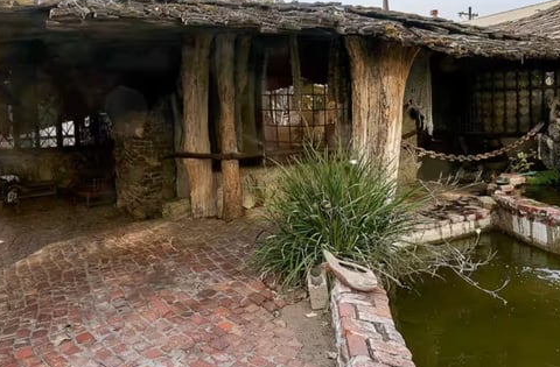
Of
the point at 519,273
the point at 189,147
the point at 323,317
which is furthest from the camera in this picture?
the point at 189,147

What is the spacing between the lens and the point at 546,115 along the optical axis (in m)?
9.52

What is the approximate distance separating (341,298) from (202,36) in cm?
399

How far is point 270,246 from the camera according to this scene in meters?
4.56

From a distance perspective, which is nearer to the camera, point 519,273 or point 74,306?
point 74,306

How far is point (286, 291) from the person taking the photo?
4.15 meters

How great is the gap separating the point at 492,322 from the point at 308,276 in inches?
73.1

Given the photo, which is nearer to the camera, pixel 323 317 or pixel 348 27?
pixel 323 317

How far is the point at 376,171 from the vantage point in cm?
470

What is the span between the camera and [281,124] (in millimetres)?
7711

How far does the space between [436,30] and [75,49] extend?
504 centimetres

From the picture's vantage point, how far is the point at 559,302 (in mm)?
4708

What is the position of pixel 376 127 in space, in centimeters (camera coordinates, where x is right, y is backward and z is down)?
(120, -563, -72)

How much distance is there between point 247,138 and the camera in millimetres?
7092

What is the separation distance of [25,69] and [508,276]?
913 cm

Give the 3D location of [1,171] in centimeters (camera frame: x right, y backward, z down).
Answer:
(-630, -1016, -30)

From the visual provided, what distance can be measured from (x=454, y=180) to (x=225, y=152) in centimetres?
474

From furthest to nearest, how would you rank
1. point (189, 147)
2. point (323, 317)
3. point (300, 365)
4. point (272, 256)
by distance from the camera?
1. point (189, 147)
2. point (272, 256)
3. point (323, 317)
4. point (300, 365)

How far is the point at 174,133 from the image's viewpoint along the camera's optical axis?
7270 mm

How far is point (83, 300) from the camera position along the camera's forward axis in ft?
13.7

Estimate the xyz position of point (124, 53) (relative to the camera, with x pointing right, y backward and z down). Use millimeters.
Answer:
(-2487, -7081, -2106)

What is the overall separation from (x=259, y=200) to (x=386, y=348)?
168 inches
